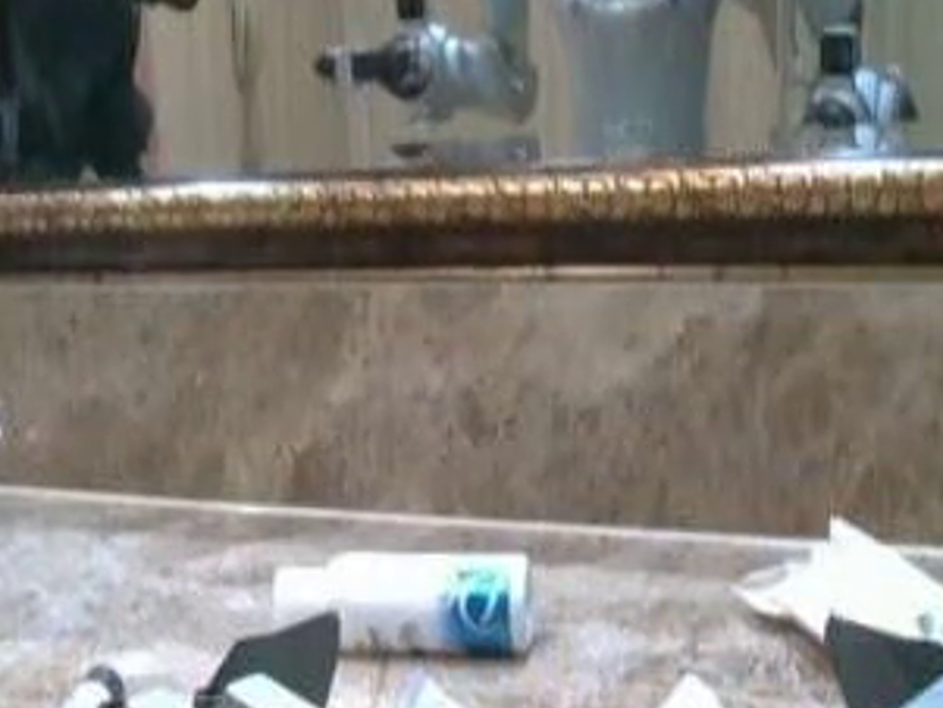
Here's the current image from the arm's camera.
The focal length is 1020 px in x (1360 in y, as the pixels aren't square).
Can u tell how long the small white tube at x=408, y=606 is
Options: 19.4 cm | 9.9 cm | 13.9 cm
13.9 cm
Please report the distance between the lens and the small white tube at x=408, y=606.
Options: 17.7 cm | 30.8 cm | 53.4 cm
53.4 cm
